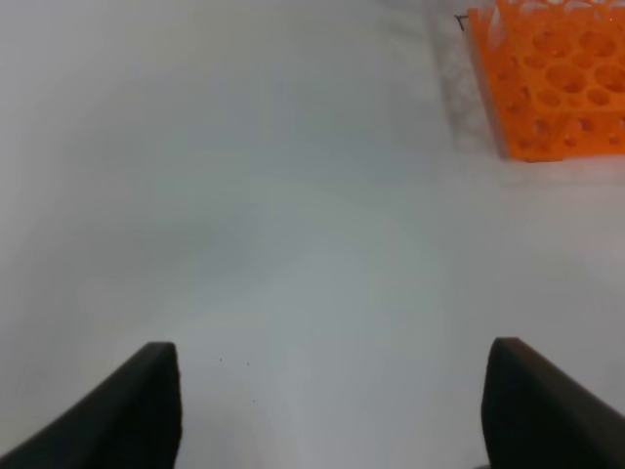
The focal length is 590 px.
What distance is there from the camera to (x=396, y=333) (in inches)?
14.69

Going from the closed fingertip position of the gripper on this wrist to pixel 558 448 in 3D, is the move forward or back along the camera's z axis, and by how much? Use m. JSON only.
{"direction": "back", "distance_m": 0.031}

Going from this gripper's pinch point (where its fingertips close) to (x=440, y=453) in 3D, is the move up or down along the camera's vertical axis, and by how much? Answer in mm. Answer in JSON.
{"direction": "down", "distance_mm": 92}

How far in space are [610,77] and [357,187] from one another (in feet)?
0.653

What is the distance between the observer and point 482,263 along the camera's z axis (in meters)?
0.404

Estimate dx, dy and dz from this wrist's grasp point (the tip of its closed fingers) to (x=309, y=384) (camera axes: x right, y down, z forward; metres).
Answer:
(-0.009, 0.057, 0.230)

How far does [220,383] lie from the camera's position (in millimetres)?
351

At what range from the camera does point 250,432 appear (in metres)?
0.338

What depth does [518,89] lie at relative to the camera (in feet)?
1.434

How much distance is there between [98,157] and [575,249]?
0.344 m

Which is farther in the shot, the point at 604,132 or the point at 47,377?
the point at 604,132

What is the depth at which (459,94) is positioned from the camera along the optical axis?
0.483 meters

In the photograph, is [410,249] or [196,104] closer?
[410,249]

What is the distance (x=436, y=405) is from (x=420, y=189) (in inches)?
6.18

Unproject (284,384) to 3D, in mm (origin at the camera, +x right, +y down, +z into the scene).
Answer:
(-20, 87, 353)

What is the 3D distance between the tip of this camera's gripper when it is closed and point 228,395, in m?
0.239

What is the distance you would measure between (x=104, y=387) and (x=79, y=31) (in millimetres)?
470

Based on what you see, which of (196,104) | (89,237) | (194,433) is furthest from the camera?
(196,104)

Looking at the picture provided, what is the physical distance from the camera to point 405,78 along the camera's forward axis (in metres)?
0.489

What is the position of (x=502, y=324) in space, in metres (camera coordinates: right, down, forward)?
(0.118, 0.056, 0.381)

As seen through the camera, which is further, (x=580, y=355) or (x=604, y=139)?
(x=604, y=139)

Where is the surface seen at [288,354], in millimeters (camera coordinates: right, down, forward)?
(-18, 71, 363)

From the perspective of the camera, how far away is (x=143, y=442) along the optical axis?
100 mm

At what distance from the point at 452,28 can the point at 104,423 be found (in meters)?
0.505

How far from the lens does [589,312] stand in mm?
389

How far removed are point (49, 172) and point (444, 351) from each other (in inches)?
11.70

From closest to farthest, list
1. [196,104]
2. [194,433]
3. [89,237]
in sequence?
[194,433] → [89,237] → [196,104]
